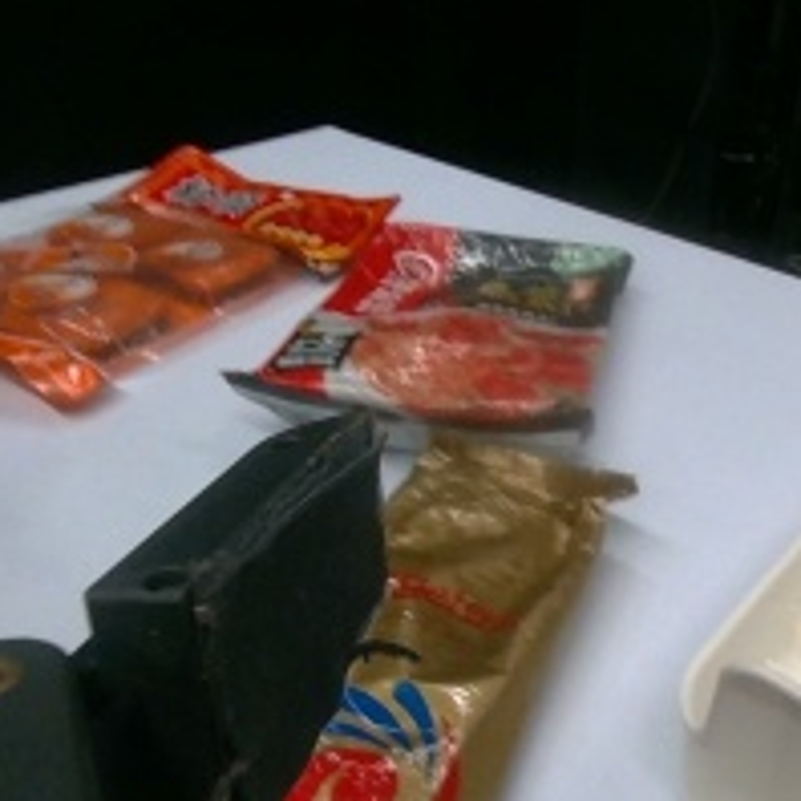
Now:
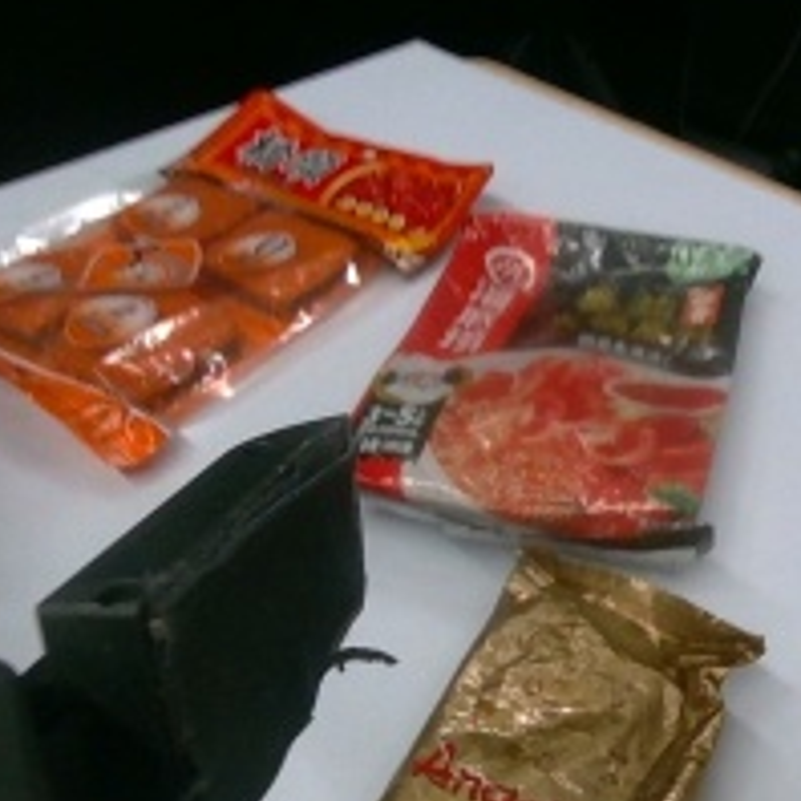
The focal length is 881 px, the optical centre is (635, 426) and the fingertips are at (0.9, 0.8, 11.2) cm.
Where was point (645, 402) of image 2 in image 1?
[534, 340]
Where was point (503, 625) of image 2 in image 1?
[416, 481]
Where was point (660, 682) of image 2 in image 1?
[550, 519]
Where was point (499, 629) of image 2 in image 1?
[413, 484]
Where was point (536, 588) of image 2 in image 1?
[443, 463]
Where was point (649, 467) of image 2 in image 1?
[538, 378]
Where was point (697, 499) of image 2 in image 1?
[579, 399]
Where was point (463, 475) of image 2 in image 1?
[378, 380]
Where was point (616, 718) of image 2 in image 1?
[512, 540]
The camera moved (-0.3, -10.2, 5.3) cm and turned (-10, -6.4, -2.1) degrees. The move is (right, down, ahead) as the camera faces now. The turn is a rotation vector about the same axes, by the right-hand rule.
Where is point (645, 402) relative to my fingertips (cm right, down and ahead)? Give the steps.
Same point in image 1: (534, 340)
Lens distortion: small
With the camera's turn undone = (534, 340) rotated by (10, 6.4, 2.1) degrees = (638, 179)
Parallax in y = 179 - 402 = -223 px
Pixels from centre = 179 - 426 = -247 px
Depth = (focal length * move down - pixels from centre * move ahead) / parallax = (881 * (-10.2) - (-247) * 5.3) / (-223) = (-8986.2 - (-1309.1)) / (-223) = -7677.1 / (-223) = 34.4 cm
Right of the camera = (x - centre x) * depth / focal length = (645 - 635) * 34.4 / 881 = 0.4 cm
Down from the camera = (y - centre y) * depth / focal length = (402 - 426) * 34.4 / 881 = -0.9 cm
From the fingertips = (right, down, depth) - fingertips = (0.4, -0.9, 34.4) - (0.9, 0.8, 11.2) = (-0.5, -1.7, 23.2) cm
Between the fingers? no
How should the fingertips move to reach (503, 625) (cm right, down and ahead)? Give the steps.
Same point in image 1: (416, 481)
Lens distortion: small
With the camera's turn undone = (416, 481) rotated by (10, 6.4, 2.1) degrees = (518, 321)
Parallax in y = 321 - 625 = -304 px
Pixels from centre = 321 - 426 = -105 px
Depth = (focal length * move down - pixels from centre * move ahead) / parallax = (881 * (-10.2) - (-105) * 5.3) / (-304) = (-8986.2 - (-556.5)) / (-304) = -8429.7 / (-304) = 27.7 cm
Right of the camera = (x - centre x) * depth / focal length = (503 - 635) * 27.7 / 881 = -4.2 cm
Down from the camera = (y - centre y) * depth / focal length = (625 - 426) * 27.7 / 881 = 6.3 cm
From the fingertips = (right, down, depth) - fingertips = (-4.2, 6.3, 27.7) - (0.9, 0.8, 11.2) = (-5.1, 5.5, 16.5) cm
Between the fingers? no
